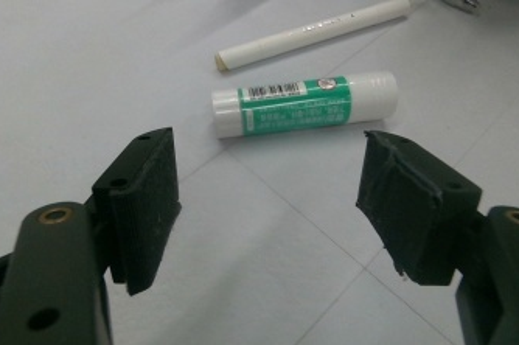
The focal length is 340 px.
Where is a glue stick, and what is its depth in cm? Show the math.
Pixel: (328, 101)
Endpoints: (215, 115), (397, 93)
Span in the image = sqrt((397 - 215)^2 + (115 - 93)^2) = 183 px
Actual span: about 9.4 cm
Depth = focal length * actual span / span in the image = 340 * 9.4 / 183 = 17.5 cm
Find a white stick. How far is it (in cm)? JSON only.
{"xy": [264, 48], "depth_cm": 21.6}
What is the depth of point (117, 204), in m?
0.076
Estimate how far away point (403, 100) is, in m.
0.199
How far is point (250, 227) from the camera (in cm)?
15.9
